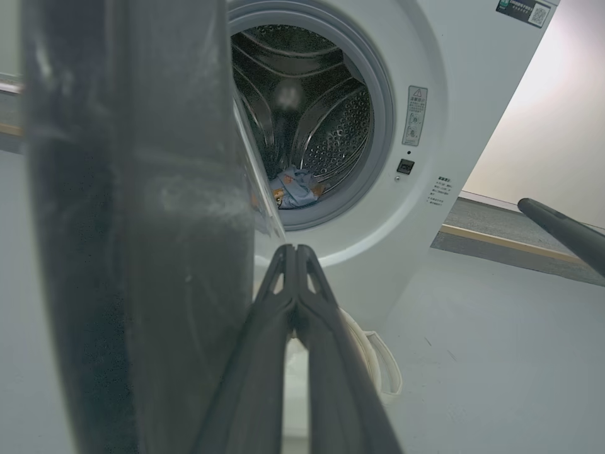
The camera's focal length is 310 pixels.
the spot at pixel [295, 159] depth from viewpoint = 82.6 centimeters
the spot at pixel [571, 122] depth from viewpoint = 116.1 centimeters
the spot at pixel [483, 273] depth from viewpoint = 117.0 centimeters
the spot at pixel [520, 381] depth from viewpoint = 76.9 centimeters
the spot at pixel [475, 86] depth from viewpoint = 38.9 centimeters
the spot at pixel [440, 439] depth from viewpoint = 60.2 centimeters
